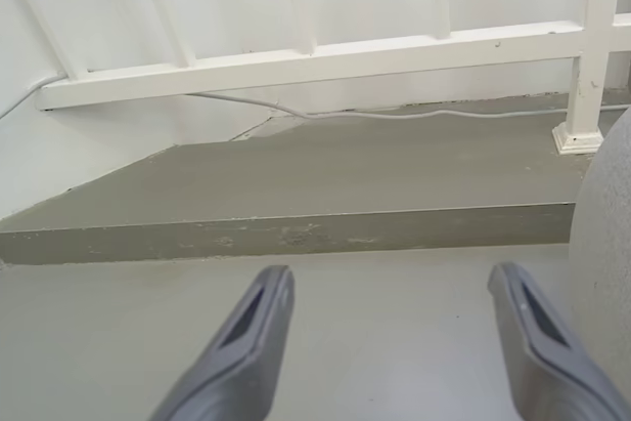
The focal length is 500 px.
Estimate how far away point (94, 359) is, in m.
0.675
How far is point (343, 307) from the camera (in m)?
0.674
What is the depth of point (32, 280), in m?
0.821
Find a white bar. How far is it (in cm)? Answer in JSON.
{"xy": [534, 42], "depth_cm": 65.5}
